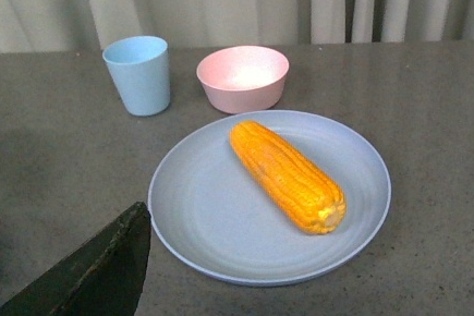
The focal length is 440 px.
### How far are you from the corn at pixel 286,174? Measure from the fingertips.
Distance is 0.290m.

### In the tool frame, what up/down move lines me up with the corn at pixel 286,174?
Move the gripper 0.171m down.

